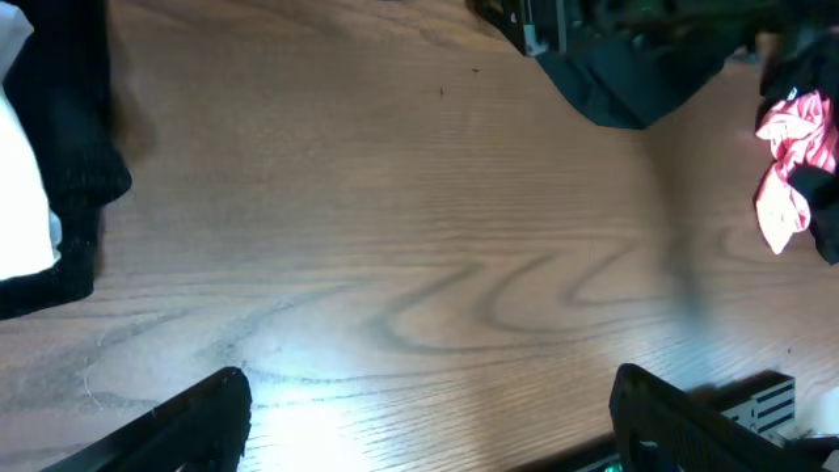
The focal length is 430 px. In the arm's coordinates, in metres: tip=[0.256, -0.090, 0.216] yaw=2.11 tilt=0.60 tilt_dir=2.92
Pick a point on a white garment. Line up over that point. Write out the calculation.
White garment: pixel (28, 256)
Spot straight below the gripper: (284, 272)
Error right in the image ≈ -0.116 m
Error up in the image ≈ 0.020 m
Image right, in the arm's axes = (cos(yaw), sin(yaw)) = (cos(2.11), sin(2.11)) = (-0.513, 0.858)
Image up, in the arm's axes = (-sin(yaw), cos(yaw)) = (-0.858, -0.513)
Move = error right × image right + error up × image up = -0.116 × (-0.513, 0.858) + 0.020 × (-0.858, -0.513) = (0.042, -0.110) m
New position = tip + move = (0.256, -0.090) + (0.042, -0.110) = (0.298, -0.200) m
Length of the move = √(0.042² + (-0.110)²) = 0.118 m
Lined up before the move (within 0.02 m)? 0.118 ≥ 0.02, so no
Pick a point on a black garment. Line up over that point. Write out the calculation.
Black garment: pixel (57, 84)
Spot straight below the gripper: (284, 272)
Error right in the image ≈ -0.108 m
Error up in the image ≈ 0.097 m
Image right, in the arm's axes = (cos(yaw), sin(yaw)) = (cos(2.11), sin(2.11)) = (-0.513, 0.858)
Image up, in the arm's axes = (-sin(yaw), cos(yaw)) = (-0.858, -0.513)
Move = error right × image right + error up × image up = -0.108 × (-0.513, 0.858) + 0.097 × (-0.858, -0.513) = (-0.028, -0.142) m
New position = tip + move = (0.256, -0.090) + (-0.028, -0.142) = (0.228, -0.232) m
Length of the move = √((-0.028)² + (-0.142)²) = 0.145 m
Lined up before the move (within 0.02 m)? 0.145 ≥ 0.02, so no
